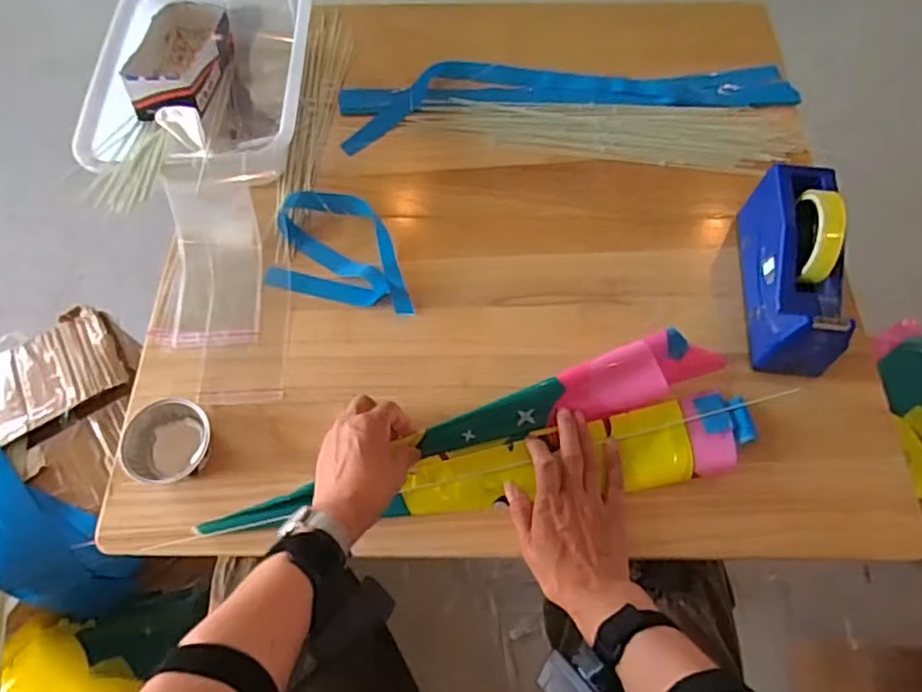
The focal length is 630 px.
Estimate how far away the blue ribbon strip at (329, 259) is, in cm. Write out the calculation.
Edge pixels: (264, 278), (414, 310)
True size ~ 17.7 cm
Size in pixels = sqrt((414 - 264)**2 + (310 - 278)**2) = 153 px
Depth = focal length * true size / size in pixels = 630 * 17.7 / 153 = 72.9 cm
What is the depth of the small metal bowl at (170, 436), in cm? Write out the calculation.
Edge pixels: (119, 441), (211, 441)
True size ~ 8.8 cm
Size in pixels = 211 - 119 = 92 px
Depth = focal length * true size / size in pixels = 630 * 8.8 / 92 = 60.3 cm
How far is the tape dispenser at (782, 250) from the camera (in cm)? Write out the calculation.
Edge pixels: (784, 163), (803, 376)
True size ~ 21.6 cm
Size in pixels = sqrt((803 - 784)**2 + (376 - 163)**2) = 214 px
Depth = focal length * true size / size in pixels = 630 * 21.6 / 214 = 63.6 cm
